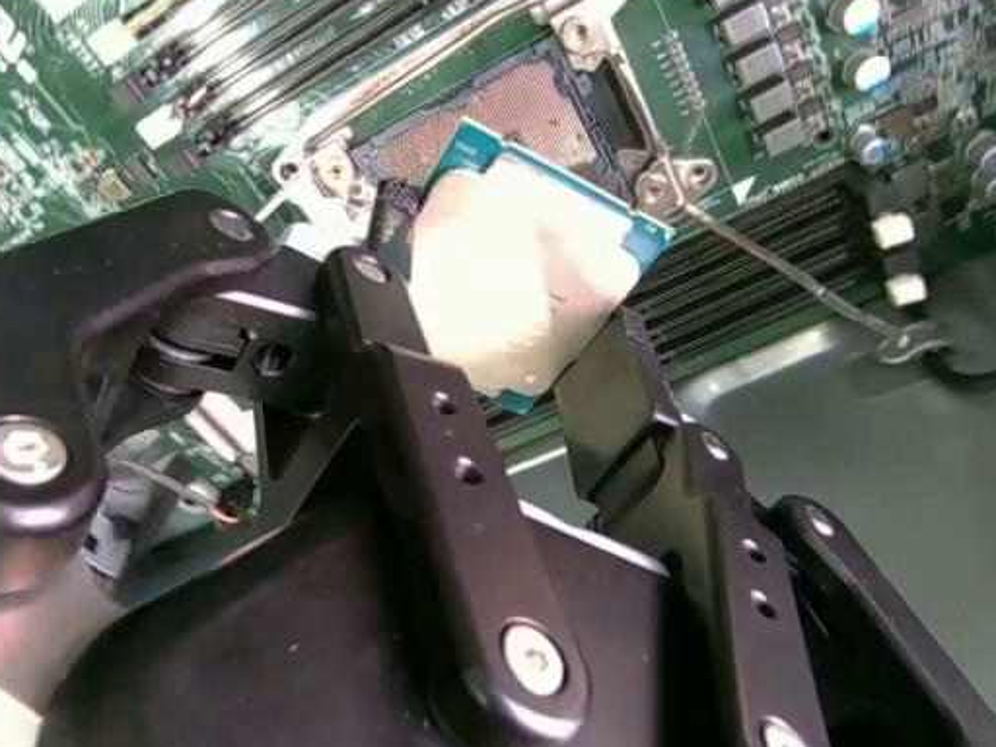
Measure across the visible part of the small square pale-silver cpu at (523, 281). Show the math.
Physical size: about 4.2 cm
Edge pixels: (415, 220), (602, 325)
Apparent size = sqrt((602 - 415)^2 + (325 - 220)^2) = 214 px
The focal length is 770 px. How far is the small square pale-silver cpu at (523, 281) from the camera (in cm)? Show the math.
Depth = focal length * physical size / apparent size = 770 * 4.2 / 214 = 15.1 cm
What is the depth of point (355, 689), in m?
0.061
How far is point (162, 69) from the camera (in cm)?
18.7
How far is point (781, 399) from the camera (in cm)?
22.6
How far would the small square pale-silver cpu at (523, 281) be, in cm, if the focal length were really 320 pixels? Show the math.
Depth = focal length * physical size / apparent size = 320 * 4.2 / 214 = 6.3 cm
